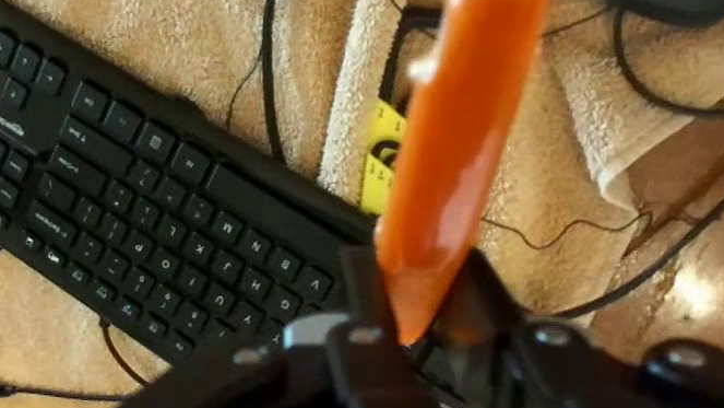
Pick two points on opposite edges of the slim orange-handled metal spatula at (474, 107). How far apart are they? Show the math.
Physical size: about 1.8 cm
Endpoints: (411, 87), (514, 120)
Size in the image = sqrt((514 - 411)^2 + (120 - 87)^2) = 108 px
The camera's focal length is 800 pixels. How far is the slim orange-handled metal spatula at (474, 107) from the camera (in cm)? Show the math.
Distance from the camera = focal length * physical size / size in the image = 800 * 1.8 / 108 = 13.3 cm
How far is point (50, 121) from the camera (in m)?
0.469
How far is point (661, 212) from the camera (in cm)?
38.6
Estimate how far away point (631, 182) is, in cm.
38.5
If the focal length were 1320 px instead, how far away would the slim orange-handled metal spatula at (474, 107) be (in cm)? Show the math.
Distance from the camera = focal length * physical size / size in the image = 1320 * 1.8 / 108 = 22.0 cm
